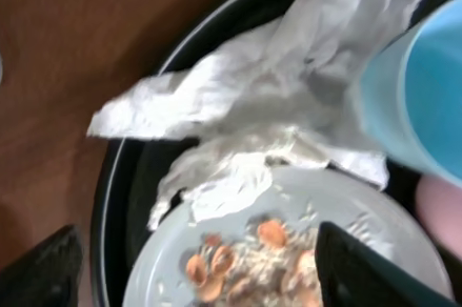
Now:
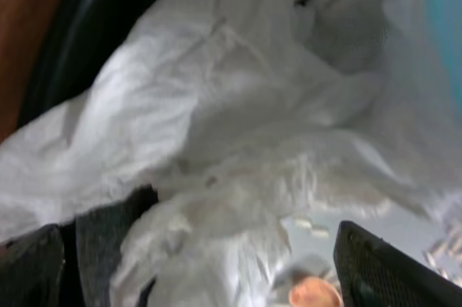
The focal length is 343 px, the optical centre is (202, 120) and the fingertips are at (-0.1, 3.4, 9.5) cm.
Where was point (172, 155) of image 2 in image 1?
[217, 119]
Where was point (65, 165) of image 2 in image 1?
[166, 104]
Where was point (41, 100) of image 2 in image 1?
[160, 66]
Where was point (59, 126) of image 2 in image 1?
[167, 82]
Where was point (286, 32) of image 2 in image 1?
[295, 73]
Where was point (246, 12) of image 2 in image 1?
[279, 57]
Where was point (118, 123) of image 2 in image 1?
[197, 92]
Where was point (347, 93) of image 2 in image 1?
[320, 113]
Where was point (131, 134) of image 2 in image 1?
[202, 99]
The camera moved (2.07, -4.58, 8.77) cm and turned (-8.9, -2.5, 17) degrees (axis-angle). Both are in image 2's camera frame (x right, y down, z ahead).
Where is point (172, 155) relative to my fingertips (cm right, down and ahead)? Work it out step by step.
In image 1: (217, 119)
Lens distortion: small
Without the rotation = (217, 119) rotated by (8.9, 2.5, -17) degrees = (223, 59)
Shift in y = 59 - 155 = -96 px
Pixels from centre = 59 - 120 = -61 px
Depth = (focal length * move down - pixels from centre * move ahead) / shift = (343 * (-4.58) - (-61) * 8.77) / (-96) = (-1570.94 - (-534.97)) / (-96) = -1035.97 / (-96) = 10.8 cm
Right of the camera = (x - centre x) * depth / focal length = (172 - 202) * 10.8 / 343 = -0.9 cm
Down from the camera = (y - centre y) * depth / focal length = (155 - 120) * 10.8 / 343 = 1.1 cm
From the fingertips = (right, down, depth) - fingertips = (-0.9, 1.1, 10.8) - (-0.1, 3.4, 9.5) = (-0.8, -2.3, 1.3) cm
Would closing now pinch that exact spot? no
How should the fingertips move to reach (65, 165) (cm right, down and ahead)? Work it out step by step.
In image 1: (166, 104)
Lens distortion: small
Without the rotation = (166, 104) rotated by (8.9, 2.5, -17) degrees = (169, 60)
Shift in y = 60 - 165 = -105 px
Pixels from centre = 60 - 120 = -60 px
Depth = (focal length * move down - pixels from centre * move ahead) / shift = (343 * (-4.58) - (-60) * 8.77) / (-105) = (-1570.94 - (-526.2)) / (-105) = -1044.74 / (-105) = 9.9 cm
Right of the camera = (x - centre x) * depth / focal length = (65 - 202) * 9.9 / 343 = -4.0 cm
Down from the camera = (y - centre y) * depth / focal length = (165 - 120) * 9.9 / 343 = 1.3 cm
From the fingertips = (right, down, depth) - fingertips = (-4.0, 1.3, 9.9) - (-0.1, 3.4, 9.5) = (-3.9, -2.1, 0.4) cm
Would closing now pinch that exact spot? maybe
